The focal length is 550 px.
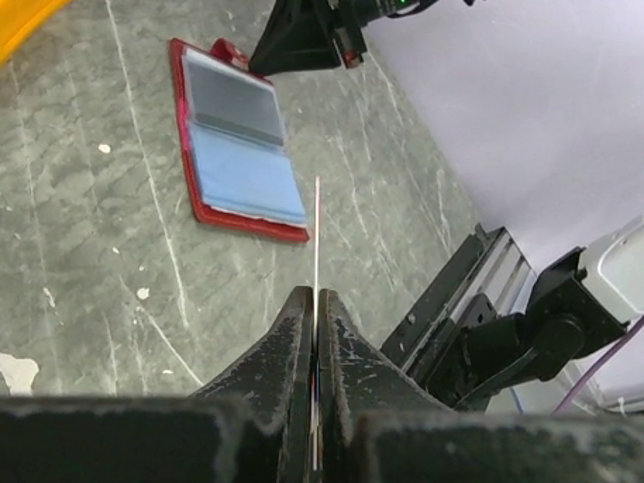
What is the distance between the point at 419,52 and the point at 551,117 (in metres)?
0.193

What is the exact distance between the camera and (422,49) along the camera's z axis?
0.738 metres

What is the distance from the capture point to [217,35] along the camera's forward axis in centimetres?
47.3

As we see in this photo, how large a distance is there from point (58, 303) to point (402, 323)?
30.1cm

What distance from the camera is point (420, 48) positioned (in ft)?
2.420

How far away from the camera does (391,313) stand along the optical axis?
19.11 inches

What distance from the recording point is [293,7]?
1.329 feet

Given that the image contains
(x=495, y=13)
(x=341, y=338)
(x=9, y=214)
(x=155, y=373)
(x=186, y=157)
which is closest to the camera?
(x=341, y=338)

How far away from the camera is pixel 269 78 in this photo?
503 mm

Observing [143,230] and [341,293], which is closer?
[143,230]

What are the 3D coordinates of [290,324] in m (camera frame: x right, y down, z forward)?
(-0.007, 0.018, 0.120)

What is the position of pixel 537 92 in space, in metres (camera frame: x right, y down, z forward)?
(0.272, -0.189, 0.690)

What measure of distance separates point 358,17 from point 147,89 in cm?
16.4

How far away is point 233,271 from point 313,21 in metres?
0.202

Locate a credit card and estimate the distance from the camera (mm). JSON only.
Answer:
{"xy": [316, 235], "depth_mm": 446}

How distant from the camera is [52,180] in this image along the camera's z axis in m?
0.302

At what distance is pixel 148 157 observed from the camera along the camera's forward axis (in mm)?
360

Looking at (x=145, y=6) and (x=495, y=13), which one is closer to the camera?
(x=145, y=6)
